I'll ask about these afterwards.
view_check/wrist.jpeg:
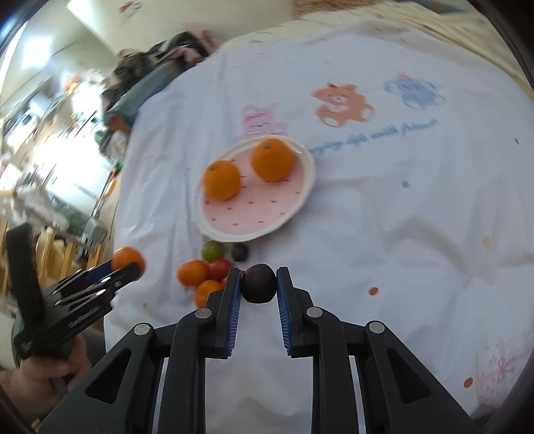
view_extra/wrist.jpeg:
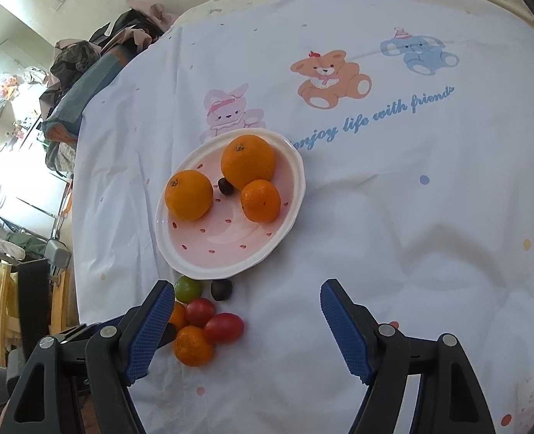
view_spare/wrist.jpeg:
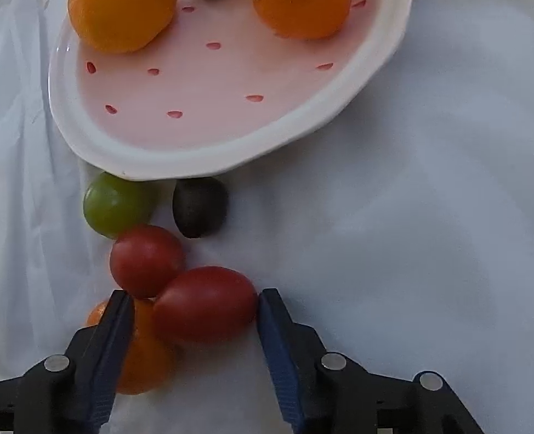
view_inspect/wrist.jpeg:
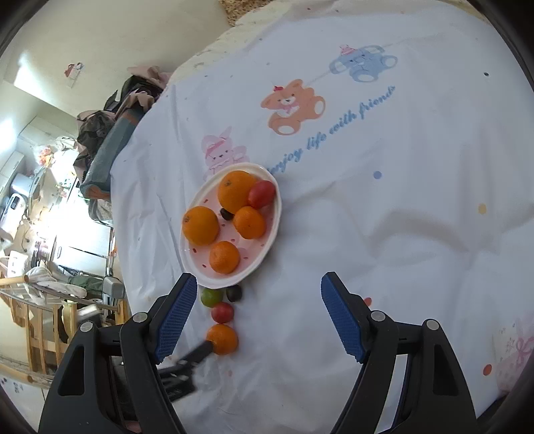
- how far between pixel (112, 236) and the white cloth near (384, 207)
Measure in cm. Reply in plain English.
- 289.0 cm or so.
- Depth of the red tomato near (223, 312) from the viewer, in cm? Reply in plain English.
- It's 25.3 cm away.
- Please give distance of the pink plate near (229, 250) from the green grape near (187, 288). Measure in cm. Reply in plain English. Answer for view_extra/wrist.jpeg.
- Around 6.4 cm, point to point.
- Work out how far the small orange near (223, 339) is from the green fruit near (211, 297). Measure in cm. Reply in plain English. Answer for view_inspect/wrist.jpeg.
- Somewhere around 6.3 cm.
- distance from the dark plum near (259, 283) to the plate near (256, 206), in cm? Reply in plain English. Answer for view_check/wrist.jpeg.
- That's roughly 19.9 cm.
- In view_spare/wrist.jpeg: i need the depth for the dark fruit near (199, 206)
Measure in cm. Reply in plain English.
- The camera is 12.5 cm from the dark fruit near (199, 206).
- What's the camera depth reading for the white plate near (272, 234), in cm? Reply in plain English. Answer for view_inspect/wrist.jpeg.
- Maybe 24.4 cm.
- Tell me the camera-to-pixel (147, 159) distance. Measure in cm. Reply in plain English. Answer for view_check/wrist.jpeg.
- Close to 46.5 cm.
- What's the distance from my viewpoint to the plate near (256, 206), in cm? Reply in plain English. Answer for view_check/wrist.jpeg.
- 30.3 cm or so.
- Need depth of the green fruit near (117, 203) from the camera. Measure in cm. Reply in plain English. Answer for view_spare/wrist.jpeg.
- I'd estimate 13.3 cm.
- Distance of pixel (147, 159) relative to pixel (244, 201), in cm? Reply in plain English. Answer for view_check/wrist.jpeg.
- It comes to 33.6 cm.
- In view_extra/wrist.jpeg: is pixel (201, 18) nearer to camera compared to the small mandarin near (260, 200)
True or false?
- False.
